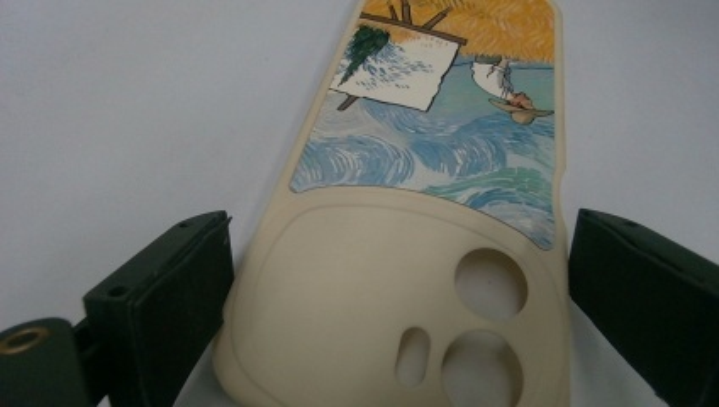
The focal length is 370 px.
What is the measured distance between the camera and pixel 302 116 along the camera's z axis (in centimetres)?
13.1

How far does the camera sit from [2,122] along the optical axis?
13.0 centimetres

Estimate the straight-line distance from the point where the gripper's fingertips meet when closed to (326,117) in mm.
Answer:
40

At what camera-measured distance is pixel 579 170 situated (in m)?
0.12

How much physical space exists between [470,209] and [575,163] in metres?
0.05

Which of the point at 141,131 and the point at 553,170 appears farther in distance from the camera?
the point at 141,131

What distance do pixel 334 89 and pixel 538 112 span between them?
6.6 cm

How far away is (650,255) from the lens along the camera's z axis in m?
0.07

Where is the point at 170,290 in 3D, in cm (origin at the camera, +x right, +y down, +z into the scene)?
(-3.3, 1.5, 6.3)

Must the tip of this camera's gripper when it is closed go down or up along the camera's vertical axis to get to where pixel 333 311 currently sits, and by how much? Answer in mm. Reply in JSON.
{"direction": "down", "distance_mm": 18}

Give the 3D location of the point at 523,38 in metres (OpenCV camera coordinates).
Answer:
(0.059, -0.061, 0.134)

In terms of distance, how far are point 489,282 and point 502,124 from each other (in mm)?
50

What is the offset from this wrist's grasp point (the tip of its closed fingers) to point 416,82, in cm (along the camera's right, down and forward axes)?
(0.9, -4.8, 0.8)

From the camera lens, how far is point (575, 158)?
12.3 centimetres

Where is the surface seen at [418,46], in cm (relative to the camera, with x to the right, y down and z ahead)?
(2.0, -5.6, 13.0)

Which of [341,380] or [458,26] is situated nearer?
[341,380]

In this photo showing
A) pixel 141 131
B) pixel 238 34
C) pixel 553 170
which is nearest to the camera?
pixel 553 170

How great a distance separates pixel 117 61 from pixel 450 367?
6.38 inches

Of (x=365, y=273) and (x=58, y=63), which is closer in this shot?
(x=365, y=273)

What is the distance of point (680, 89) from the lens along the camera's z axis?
5.43 inches

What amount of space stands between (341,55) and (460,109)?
1.81 inches

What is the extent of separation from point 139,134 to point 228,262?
0.239 ft

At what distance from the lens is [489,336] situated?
86 millimetres

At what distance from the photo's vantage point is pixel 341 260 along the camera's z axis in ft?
0.30

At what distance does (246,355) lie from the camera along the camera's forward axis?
83 mm

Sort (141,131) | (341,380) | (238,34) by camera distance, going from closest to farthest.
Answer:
(341,380), (141,131), (238,34)

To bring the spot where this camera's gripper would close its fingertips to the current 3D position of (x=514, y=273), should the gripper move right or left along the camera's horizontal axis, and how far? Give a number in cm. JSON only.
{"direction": "right", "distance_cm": 3.0}
